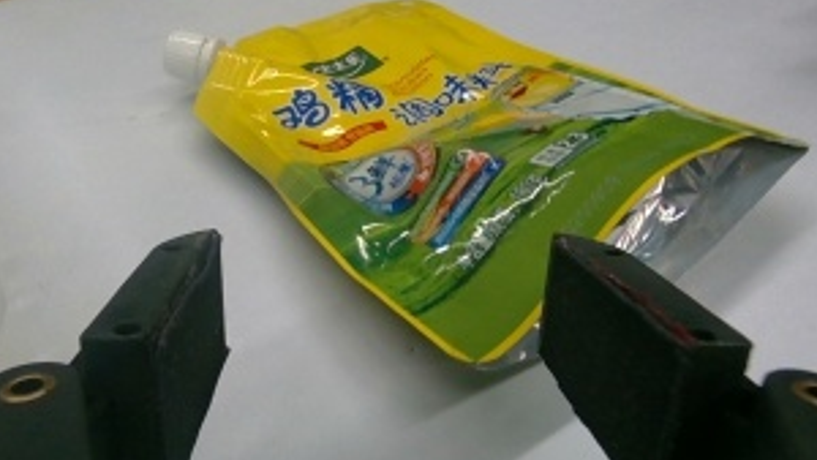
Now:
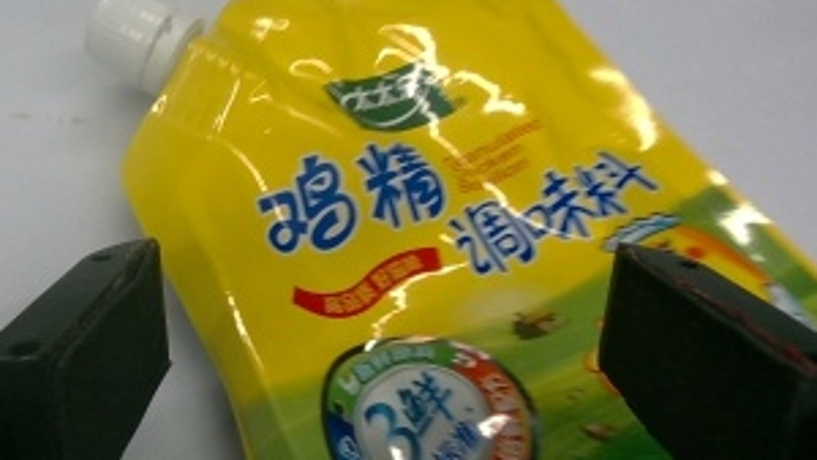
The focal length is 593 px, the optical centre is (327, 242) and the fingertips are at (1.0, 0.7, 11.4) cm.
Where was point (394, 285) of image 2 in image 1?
[358, 138]
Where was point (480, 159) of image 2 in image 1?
[404, 81]
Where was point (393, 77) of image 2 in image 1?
[343, 57]
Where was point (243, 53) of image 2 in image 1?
[250, 53]
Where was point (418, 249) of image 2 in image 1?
[371, 122]
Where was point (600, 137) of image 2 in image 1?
[479, 57]
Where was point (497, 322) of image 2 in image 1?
[421, 136]
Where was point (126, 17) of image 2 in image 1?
[183, 45]
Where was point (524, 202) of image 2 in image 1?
[434, 93]
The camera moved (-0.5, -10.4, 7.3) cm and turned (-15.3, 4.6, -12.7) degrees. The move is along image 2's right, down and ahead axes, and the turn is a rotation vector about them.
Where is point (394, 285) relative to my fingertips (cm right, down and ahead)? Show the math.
In image 1: (358, 138)
Lens distortion: small
With the camera's turn undone = (358, 138) rotated by (15.3, -4.6, 12.7) degrees = (354, -31)
Shift in y = -31 - 285 = -316 px
Pixels from centre = -31 - 242 = -273 px
Depth = (focal length · move down - pixels from centre · move ahead) / shift = (593 · (-10.4) - (-273) · 7.3) / (-316) = (-6167.2 - (-1992.9)) / (-316) = -4174.3 / (-316) = 13.2 cm
Right of the camera = (x - centre x) · depth / focal length = (394 - 327) · 13.2 / 593 = 1.5 cm
Down from the camera = (y - centre y) · depth / focal length = (285 - 242) · 13.2 / 593 = 1.0 cm
Offset = (right, down, depth) - fingertips = (1.5, 1.0, 13.2) - (1.0, 0.7, 11.4) = (0.5, 0.3, 1.8) cm
Would closing now pinch that exact spot? no
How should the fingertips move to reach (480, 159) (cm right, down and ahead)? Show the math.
In image 1: (404, 81)
Lens distortion: small
With the camera's turn undone = (404, 81) rotated by (15.3, -4.6, 12.7) degrees = (418, -84)
Shift in y = -84 - 159 = -243 px
Pixels from centre = -84 - 242 = -326 px
Depth = (focal length · move down - pixels from centre · move ahead) / shift = (593 · (-10.4) - (-326) · 7.3) / (-243) = (-6167.2 - (-2379.8)) / (-243) = -3787.4 / (-243) = 15.6 cm
Right of the camera = (x - centre x) · depth / focal length = (480 - 327) · 15.6 / 593 = 4.0 cm
Down from the camera = (y - centre y) · depth / focal length = (159 - 242) · 15.6 / 593 = -2.2 cm
Offset = (right, down, depth) - fingertips = (4.0, -2.2, 15.6) - (1.0, 0.7, 11.4) = (3.0, -2.9, 4.2) cm
Would closing now pinch that exact spot? no
